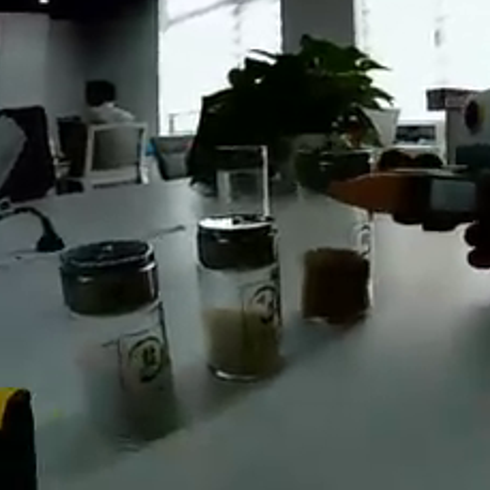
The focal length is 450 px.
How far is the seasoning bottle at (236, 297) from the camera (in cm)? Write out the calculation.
Physical size ≈ 4.2 cm
Endpoints: (202, 299), (279, 295)
Size in pixels = √((279 - 202)² + (299 - 295)²) = 77 px
Distance = focal length × physical size / size in pixels = 450 × 4.2 / 77 = 24.5 cm
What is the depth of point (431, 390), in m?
0.215
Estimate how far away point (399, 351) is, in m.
0.263
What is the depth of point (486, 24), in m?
2.153
